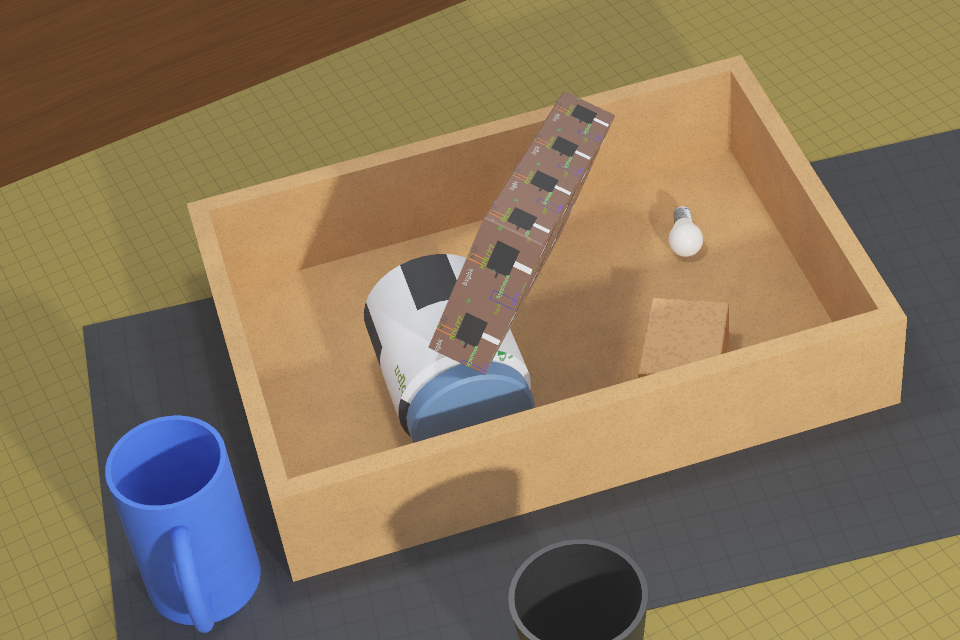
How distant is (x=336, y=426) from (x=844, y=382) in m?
0.311

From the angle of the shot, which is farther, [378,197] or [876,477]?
[378,197]

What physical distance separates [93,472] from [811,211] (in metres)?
0.473

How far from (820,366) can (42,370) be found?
1.648 feet

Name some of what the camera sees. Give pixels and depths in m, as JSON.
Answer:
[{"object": "box", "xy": [520, 233], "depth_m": 1.089}, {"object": "mug", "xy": [188, 530], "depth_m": 1.080}]

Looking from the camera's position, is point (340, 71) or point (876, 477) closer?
point (876, 477)

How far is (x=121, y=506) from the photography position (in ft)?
3.544

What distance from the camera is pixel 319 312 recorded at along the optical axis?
51.36 inches

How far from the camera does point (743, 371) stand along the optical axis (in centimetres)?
114.4

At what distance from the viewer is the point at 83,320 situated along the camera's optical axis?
4.353 feet

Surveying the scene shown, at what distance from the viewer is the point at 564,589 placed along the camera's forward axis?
3.445 ft

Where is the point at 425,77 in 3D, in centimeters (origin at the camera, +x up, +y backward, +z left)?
(17.8, -146.7, 4.0)

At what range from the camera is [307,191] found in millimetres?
1288

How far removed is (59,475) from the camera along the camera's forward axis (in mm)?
1235

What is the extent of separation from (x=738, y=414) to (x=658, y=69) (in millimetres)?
365

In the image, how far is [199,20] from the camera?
2571 millimetres

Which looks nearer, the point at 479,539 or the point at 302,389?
the point at 479,539

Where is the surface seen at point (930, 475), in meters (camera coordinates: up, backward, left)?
(-0.091, -1.167, -0.264)
